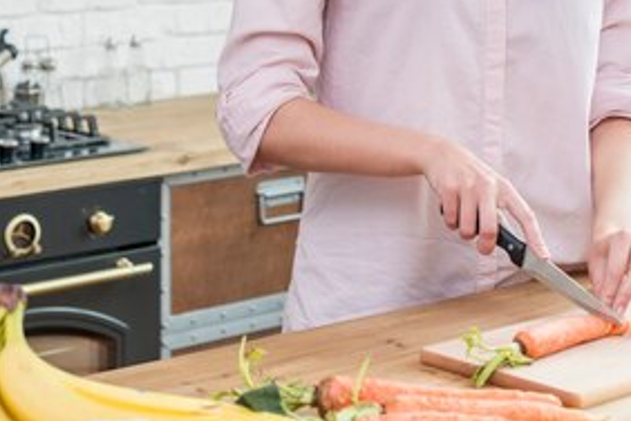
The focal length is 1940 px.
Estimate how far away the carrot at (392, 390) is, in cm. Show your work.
Edge pixels: (312, 402), (555, 396)
Actual span ≈ 23.3 cm
Span in pixels = sqrt((555 - 312)^2 + (402 - 396)^2) = 243 px
Distance = focal length * actual span / span in pixels = 1940 * 23.3 / 243 = 186.0 cm
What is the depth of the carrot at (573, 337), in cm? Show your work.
Edge pixels: (522, 354), (618, 324)
Actual span ≈ 11.1 cm
Span in pixels = sqrt((618 - 522)^2 + (354 - 324)^2) = 101 px
Distance = focal length * actual span / span in pixels = 1940 * 11.1 / 101 = 213.2 cm
